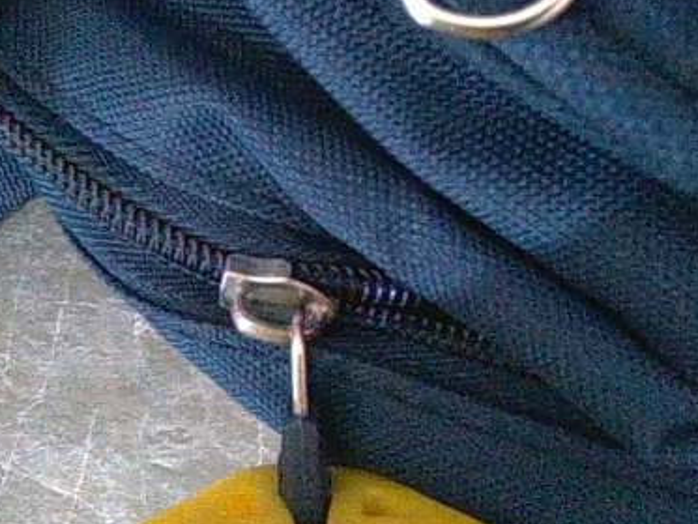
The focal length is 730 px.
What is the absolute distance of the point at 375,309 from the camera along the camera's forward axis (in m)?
0.10

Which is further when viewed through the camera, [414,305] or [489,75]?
[414,305]

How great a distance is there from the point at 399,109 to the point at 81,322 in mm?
83

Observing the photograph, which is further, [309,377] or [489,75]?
[309,377]

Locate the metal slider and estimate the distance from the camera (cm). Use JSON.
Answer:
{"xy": [272, 300], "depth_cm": 10.0}

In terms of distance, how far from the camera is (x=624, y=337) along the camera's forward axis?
88mm

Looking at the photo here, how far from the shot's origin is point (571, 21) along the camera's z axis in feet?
0.23

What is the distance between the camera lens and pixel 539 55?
0.07 metres

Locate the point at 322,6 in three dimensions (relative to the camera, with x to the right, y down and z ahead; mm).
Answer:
(-3, -28, 79)

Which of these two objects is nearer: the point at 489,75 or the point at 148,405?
the point at 489,75

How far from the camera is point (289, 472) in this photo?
3.33 inches

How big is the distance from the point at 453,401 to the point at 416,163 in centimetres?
3.5

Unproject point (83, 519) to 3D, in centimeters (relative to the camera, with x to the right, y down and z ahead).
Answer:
(-4.7, 4.6, 13.0)

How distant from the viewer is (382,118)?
0.08 meters

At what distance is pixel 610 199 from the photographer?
7.8cm

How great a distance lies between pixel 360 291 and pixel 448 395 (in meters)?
0.02

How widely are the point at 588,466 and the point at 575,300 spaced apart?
0.03 meters

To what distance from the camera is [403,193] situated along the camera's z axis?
8.9 centimetres
